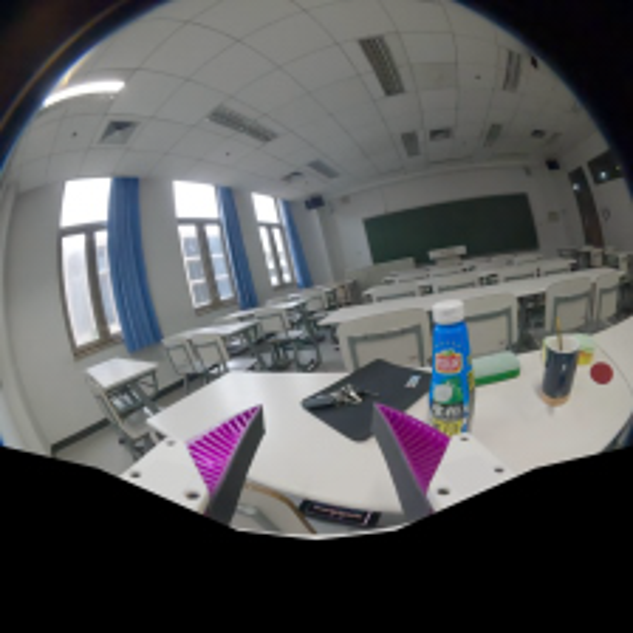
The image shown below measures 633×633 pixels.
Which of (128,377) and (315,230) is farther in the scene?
(315,230)

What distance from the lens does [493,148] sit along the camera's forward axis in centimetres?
322.3

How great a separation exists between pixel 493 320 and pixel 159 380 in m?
3.445

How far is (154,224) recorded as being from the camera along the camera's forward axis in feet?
8.736

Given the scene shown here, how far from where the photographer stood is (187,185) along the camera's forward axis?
320.6cm

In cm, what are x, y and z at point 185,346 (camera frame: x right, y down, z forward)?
(-121.4, 28.3, 204.2)

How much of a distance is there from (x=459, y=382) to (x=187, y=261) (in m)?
3.870

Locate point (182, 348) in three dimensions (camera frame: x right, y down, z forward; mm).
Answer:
(-1272, 317, 2081)

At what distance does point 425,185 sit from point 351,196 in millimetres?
1968

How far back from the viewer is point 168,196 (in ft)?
9.279

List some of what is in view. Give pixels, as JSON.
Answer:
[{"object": "tall windows", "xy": [199, 250]}, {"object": "white desk", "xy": [524, 425]}]

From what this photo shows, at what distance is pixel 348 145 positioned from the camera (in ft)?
10.878

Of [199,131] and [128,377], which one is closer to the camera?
[128,377]

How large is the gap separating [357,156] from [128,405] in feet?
15.828

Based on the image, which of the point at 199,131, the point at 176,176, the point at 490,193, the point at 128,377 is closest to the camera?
the point at 128,377

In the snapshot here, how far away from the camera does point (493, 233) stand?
15.339ft

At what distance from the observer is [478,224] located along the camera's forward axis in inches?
188.31

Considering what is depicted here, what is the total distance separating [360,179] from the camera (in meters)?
5.127
